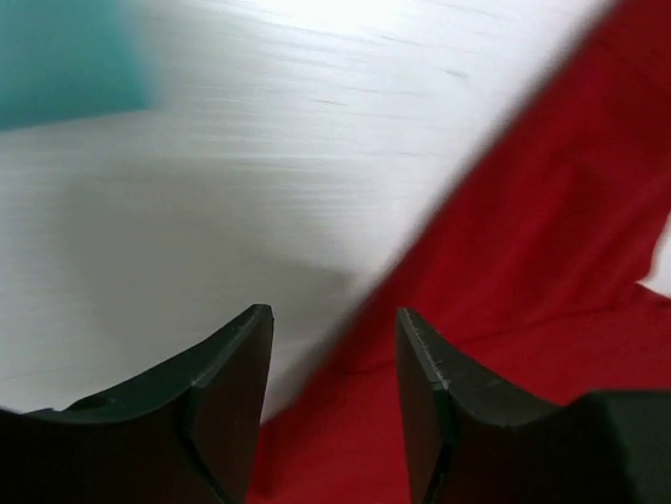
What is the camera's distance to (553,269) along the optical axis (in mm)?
189

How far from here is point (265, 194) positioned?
14.8 cm

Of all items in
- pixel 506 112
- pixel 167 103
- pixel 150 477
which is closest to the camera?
pixel 150 477

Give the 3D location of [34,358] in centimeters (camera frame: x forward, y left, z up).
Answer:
(14.7, 9.2, -3.3)

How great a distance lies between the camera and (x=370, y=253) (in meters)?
0.171

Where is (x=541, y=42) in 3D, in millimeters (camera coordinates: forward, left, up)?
(154, -67, 68)

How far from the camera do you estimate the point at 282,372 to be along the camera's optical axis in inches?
7.23

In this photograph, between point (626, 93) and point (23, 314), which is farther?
point (626, 93)

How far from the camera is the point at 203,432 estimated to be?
0.279ft

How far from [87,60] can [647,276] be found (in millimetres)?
239

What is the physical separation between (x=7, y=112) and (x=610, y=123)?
18.5 centimetres

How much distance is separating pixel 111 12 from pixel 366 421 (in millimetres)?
167

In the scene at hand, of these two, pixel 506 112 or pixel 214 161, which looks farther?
pixel 506 112

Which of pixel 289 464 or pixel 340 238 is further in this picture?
pixel 289 464

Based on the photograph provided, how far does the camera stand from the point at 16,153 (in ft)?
0.395

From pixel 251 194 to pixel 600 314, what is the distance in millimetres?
178

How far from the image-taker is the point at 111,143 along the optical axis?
0.127 meters

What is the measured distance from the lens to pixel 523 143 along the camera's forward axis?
16.6cm

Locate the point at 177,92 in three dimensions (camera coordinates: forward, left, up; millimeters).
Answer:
(126, 41, 42)

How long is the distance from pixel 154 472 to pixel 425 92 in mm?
127

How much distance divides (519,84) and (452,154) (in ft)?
0.104

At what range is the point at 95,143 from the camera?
125 mm

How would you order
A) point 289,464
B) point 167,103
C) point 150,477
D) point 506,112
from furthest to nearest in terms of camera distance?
point 289,464 > point 506,112 > point 167,103 > point 150,477
